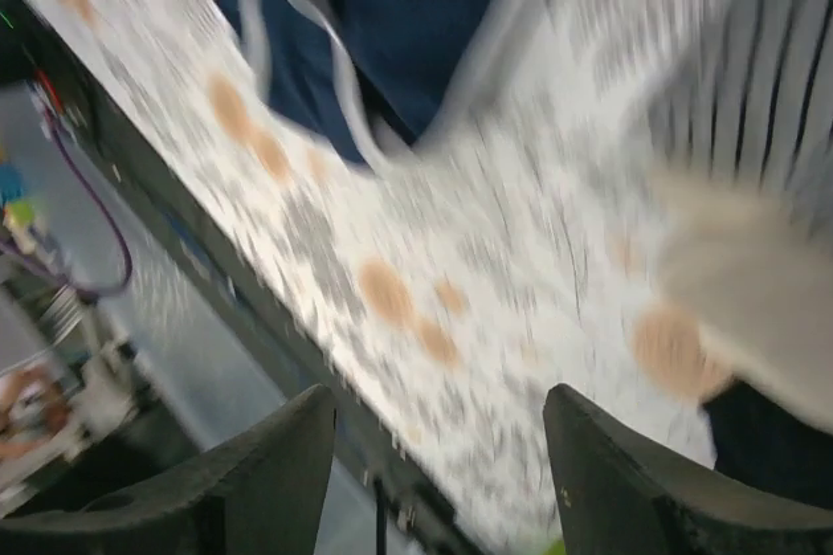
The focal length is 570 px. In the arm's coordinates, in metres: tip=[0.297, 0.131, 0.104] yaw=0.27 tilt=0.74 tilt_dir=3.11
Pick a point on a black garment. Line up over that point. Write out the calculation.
Black garment: at (778, 453)
Where the gripper would land: (615, 250)
Gap right in the image ≈ 0.074 m
Gap up in the image ≈ -0.056 m
Image right, in the arm's axes = (cos(yaw), sin(yaw)) = (cos(0.27), sin(0.27)) = (0.964, 0.267)
Image up, in the arm's axes = (-sin(yaw), cos(yaw)) = (-0.267, 0.964)
Move = gap right × image right + gap up × image up = 0.074 × (0.964, 0.267) + (-0.056) × (-0.267, 0.964) = (0.086, -0.034) m
Goal = tip + move = (0.297, 0.131) + (0.086, -0.034) = (0.383, 0.097) m
Length of the move = √(0.086² + (-0.034)²) = 0.092 m
Lined up before moving (within 0.02 m)? 0.092 ≥ 0.02, so no
